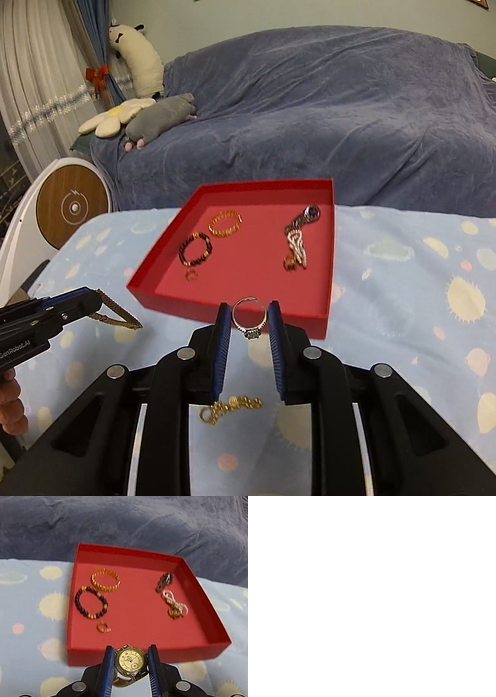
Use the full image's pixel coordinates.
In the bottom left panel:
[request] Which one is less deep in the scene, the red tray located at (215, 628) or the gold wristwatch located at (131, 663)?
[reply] The gold wristwatch, by the look of it.
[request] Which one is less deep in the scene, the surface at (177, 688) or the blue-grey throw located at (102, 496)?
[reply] The surface at (177, 688), by the look of it.
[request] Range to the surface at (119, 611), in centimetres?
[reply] Approximately 31.4 cm.
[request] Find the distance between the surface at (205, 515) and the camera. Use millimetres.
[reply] It's roughly 1017 mm from the lens.
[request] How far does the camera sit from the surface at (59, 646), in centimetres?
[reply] Somewhere near 23.9 cm.
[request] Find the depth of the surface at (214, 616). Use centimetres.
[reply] The surface at (214, 616) sits about 29.1 cm away.
